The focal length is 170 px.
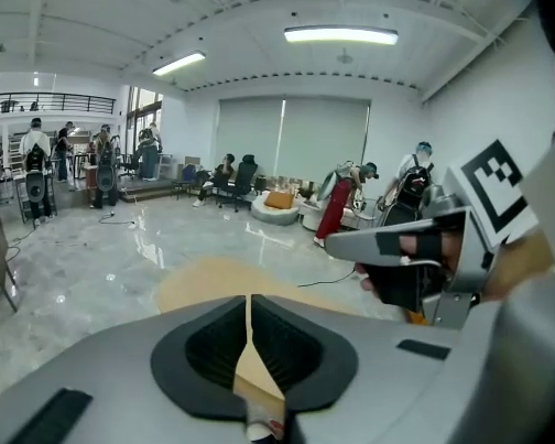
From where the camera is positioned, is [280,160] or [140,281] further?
[280,160]

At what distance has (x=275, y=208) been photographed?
307.7 cm

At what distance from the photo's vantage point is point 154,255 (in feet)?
4.488

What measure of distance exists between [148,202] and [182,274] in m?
2.959

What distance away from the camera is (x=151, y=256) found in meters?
1.337

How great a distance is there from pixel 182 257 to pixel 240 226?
3.837 ft

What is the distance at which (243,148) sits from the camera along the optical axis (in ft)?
11.847

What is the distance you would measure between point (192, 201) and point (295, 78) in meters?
3.424

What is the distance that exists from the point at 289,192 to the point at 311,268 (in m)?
2.018

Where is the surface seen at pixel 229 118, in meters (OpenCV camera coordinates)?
(-1.089, -2.531, 3.517)

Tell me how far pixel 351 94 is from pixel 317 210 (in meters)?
2.356

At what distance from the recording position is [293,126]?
3.216 meters

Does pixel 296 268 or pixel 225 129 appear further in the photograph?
pixel 225 129

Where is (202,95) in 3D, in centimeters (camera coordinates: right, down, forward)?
(-181.8, -329.4, 334.5)

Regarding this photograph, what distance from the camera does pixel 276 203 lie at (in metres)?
3.138

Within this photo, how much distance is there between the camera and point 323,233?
2368 millimetres

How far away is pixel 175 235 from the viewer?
6.003 feet

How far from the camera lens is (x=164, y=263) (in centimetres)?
130.2

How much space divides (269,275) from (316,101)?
355.0 centimetres

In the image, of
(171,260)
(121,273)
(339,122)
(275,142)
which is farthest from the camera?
(275,142)

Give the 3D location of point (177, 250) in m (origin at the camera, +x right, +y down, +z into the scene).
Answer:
(-1.048, 0.315, 1.553)

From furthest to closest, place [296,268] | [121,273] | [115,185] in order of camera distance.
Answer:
1. [115,185]
2. [296,268]
3. [121,273]

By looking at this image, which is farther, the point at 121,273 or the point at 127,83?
the point at 127,83
